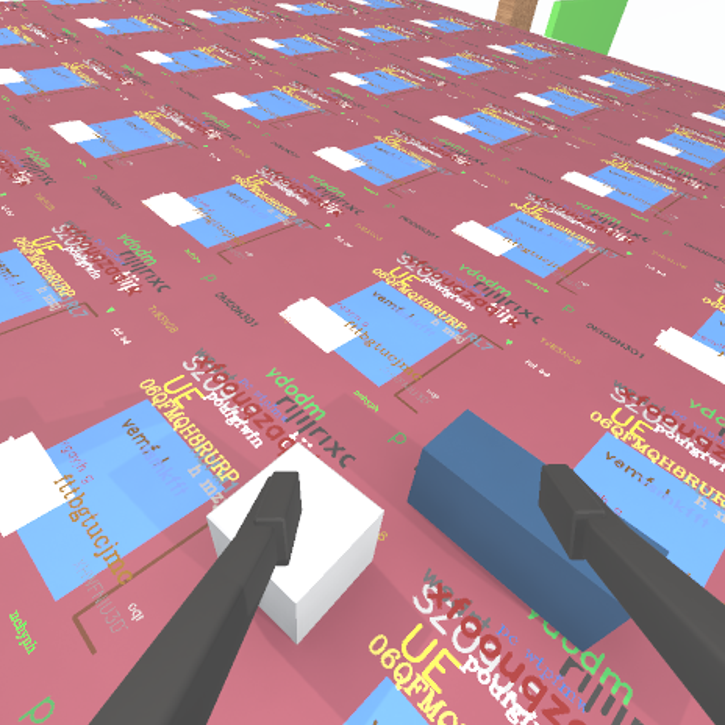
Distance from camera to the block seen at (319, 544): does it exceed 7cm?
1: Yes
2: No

1

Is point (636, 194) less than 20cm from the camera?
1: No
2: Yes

1

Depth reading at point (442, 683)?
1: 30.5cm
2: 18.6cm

2

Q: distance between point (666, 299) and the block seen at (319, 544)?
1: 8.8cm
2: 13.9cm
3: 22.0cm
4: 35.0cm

4

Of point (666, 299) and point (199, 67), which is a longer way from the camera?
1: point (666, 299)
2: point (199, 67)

2

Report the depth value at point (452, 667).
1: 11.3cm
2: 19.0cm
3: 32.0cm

2

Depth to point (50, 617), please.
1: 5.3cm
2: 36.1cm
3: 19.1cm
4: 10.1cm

3

